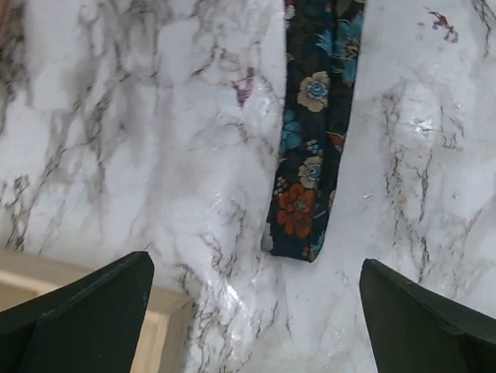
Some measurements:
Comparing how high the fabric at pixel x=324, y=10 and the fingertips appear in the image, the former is higher.
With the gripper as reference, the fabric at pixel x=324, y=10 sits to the right.
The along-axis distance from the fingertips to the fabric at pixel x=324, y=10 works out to 17.2 cm.
